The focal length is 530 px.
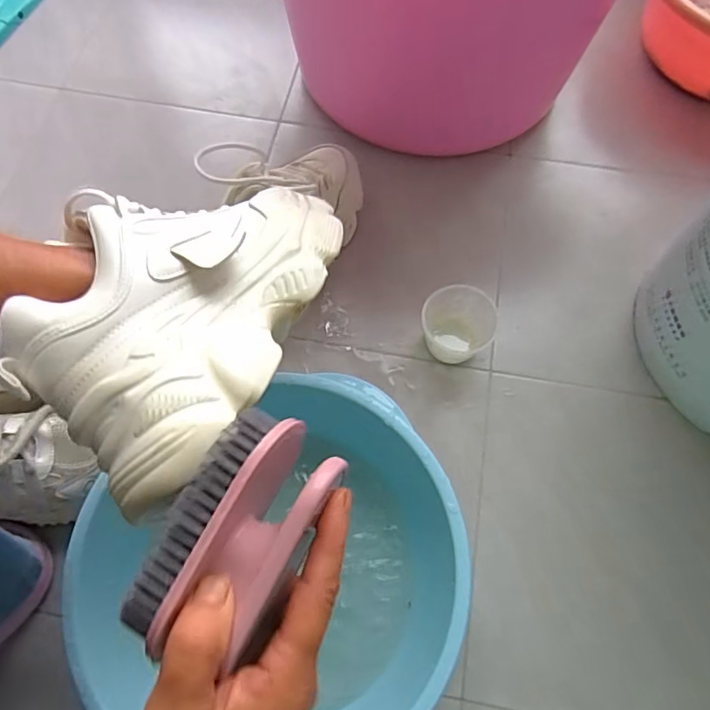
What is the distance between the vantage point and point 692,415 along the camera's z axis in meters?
0.531

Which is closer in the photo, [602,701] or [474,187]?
[602,701]

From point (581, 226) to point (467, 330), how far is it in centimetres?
21.8

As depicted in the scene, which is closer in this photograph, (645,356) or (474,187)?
(645,356)

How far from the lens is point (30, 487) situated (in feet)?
1.442

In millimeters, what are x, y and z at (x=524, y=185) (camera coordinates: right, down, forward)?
(213, -213, 664)

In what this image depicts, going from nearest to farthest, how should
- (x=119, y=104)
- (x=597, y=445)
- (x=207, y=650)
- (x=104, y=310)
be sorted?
(x=207, y=650), (x=104, y=310), (x=597, y=445), (x=119, y=104)

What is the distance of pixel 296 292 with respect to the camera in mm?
307

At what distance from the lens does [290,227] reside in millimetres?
331

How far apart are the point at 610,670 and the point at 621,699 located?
0.021 m

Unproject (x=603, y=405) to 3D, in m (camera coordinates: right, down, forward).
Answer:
(0.256, 0.052, 0.545)

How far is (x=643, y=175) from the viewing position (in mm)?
682

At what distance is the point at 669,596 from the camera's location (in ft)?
1.554

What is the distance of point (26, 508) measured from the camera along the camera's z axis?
1.477 feet

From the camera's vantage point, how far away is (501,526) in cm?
50.1

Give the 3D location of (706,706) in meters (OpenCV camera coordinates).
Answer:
(0.294, 0.294, 0.441)

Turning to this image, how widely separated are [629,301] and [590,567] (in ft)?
0.981

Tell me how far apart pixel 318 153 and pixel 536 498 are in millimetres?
427

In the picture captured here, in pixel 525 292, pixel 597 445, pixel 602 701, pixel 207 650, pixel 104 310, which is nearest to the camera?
pixel 207 650

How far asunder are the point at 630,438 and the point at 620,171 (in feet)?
1.186

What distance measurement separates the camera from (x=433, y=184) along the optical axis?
2.178ft

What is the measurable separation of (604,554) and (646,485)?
0.264 feet

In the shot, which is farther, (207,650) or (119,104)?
(119,104)
